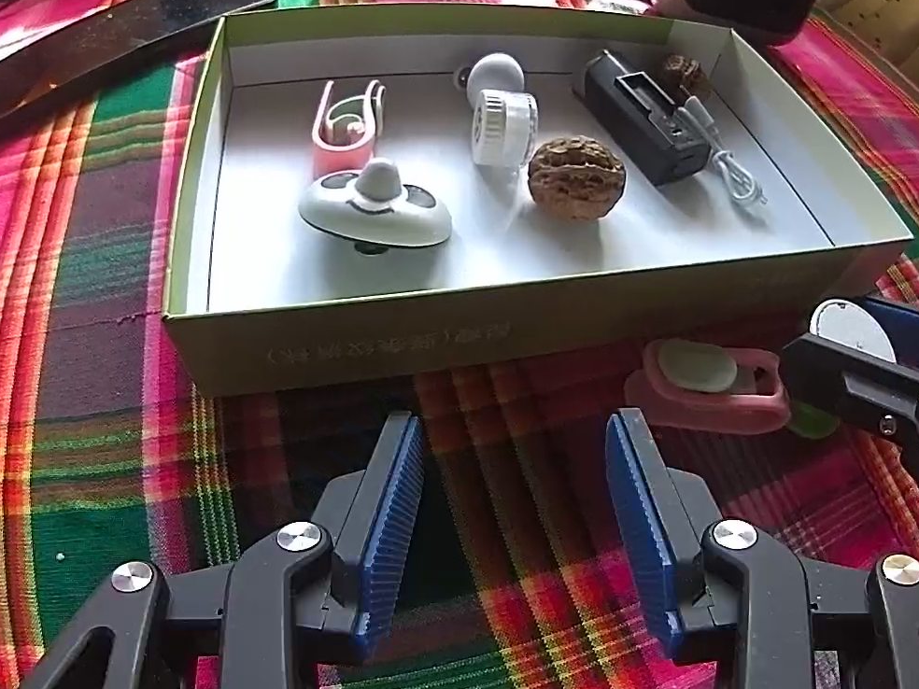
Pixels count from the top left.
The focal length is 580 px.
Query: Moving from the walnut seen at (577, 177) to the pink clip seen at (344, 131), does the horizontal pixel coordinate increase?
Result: no
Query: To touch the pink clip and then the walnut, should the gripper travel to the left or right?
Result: right
